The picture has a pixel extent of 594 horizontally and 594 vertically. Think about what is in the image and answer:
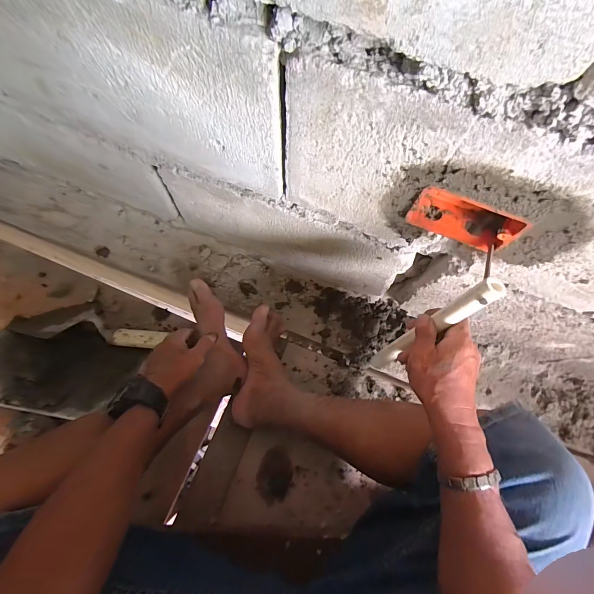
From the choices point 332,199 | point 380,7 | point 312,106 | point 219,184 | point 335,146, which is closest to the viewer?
point 380,7

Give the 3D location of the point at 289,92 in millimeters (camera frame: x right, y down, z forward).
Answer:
(-6, -172, 274)

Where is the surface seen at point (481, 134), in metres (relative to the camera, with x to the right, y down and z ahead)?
(0.138, -0.122, 0.244)

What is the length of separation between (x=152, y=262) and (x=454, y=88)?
0.600m

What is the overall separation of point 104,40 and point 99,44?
0.012 meters

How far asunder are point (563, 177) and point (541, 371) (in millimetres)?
494

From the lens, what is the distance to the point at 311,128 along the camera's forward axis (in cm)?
30.2

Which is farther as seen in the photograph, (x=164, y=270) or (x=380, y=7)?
(x=164, y=270)

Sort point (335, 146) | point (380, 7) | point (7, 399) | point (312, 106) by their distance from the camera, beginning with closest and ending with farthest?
point (380, 7), point (312, 106), point (335, 146), point (7, 399)

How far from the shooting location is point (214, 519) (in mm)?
567

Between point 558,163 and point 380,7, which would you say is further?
point 558,163

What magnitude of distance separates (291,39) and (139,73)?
17.0 centimetres

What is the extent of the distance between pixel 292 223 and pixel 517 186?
0.912 feet

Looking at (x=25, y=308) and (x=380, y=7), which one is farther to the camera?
(x=25, y=308)

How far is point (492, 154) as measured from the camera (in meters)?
0.255

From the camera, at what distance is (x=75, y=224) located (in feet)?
2.254

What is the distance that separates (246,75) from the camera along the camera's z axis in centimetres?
27.3

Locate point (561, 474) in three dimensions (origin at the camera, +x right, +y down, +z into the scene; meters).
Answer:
(0.263, 0.177, 0.327)

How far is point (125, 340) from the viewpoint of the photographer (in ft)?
1.958

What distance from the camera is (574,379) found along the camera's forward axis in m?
0.608

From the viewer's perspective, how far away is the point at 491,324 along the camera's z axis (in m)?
0.536

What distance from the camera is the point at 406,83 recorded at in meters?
0.236

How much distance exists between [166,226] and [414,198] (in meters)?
0.530
